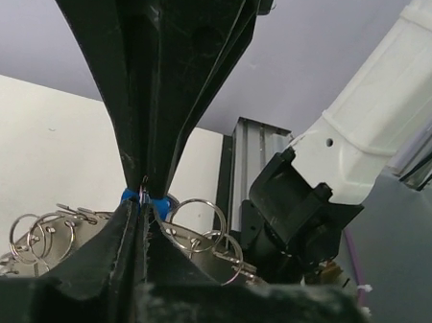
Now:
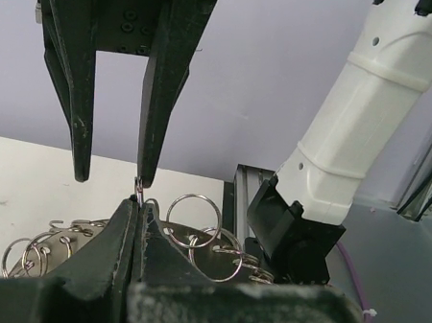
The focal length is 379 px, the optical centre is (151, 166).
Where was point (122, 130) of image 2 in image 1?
hidden
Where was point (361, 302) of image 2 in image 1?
[357, 277]
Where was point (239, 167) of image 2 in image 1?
[240, 120]
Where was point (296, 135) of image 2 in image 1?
[305, 90]
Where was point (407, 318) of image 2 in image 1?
[400, 294]
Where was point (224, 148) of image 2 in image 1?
[226, 98]
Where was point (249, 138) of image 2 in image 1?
[254, 90]
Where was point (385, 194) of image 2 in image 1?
[390, 159]
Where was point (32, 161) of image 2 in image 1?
[15, 100]
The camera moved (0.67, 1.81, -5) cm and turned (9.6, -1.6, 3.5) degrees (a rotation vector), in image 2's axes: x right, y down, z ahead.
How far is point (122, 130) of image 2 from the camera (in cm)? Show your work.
Match in image 1: hidden, so can't triangulate
Estimated depth: about 72.2 cm
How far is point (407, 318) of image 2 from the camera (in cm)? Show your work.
Match in image 1: (400, 294)
Lens distortion: too large to triangulate
Estimated depth: about 45.2 cm
